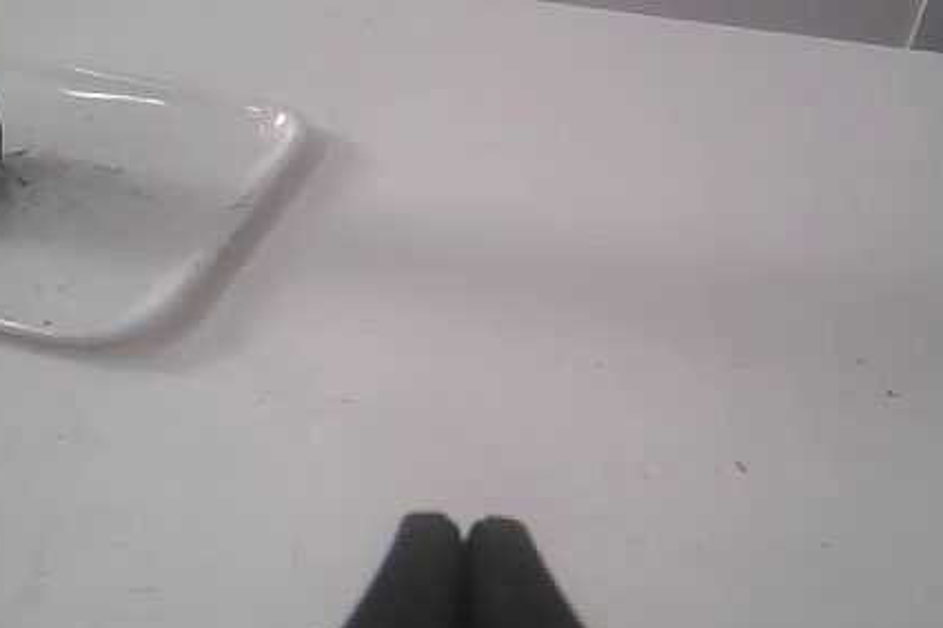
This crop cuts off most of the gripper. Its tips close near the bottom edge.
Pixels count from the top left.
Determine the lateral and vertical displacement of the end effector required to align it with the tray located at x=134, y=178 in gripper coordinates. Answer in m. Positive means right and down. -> [-0.138, 0.040]
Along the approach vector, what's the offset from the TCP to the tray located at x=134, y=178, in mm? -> 365
